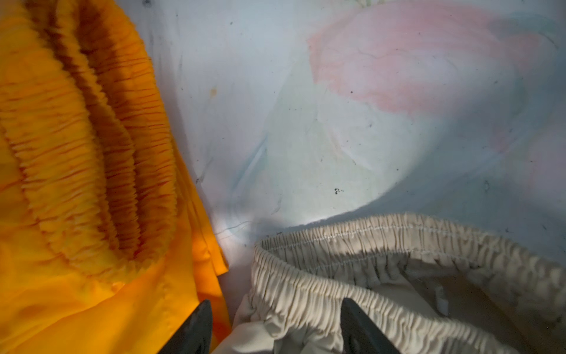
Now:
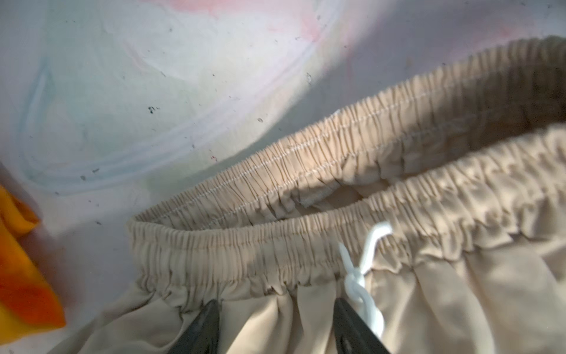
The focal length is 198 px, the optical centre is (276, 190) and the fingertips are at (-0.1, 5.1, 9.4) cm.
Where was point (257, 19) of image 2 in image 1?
[450, 125]
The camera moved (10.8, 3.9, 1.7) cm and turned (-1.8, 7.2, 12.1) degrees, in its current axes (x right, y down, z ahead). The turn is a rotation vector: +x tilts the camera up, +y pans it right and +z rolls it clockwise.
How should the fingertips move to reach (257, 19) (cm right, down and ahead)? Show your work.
In image 1: (450, 125)
Lens distortion: small
With the camera's turn undone = (450, 125) rotated by (1.8, -7.2, -12.1) degrees = (396, 94)
Shift in x = 396 - 257 = 139 px
Pixels from centre = 396 - 276 = 120 px
Depth = (focal length * move right - pixels from centre * move ahead) / shift = (198 * 10.8 - 120 * 1.7) / 139 = (2138.4 - 204) / 139 = 1934.4 / 139 = 13.9 cm
Right of the camera ~ -1.3 cm
Down from the camera ~ -11.2 cm
Offset = (right, down, depth) - fingertips = (-1.3, -11.2, 13.9) - (-0.1, 5.1, 9.4) = (-1.2, -16.3, 4.5) cm
Between the fingers? no
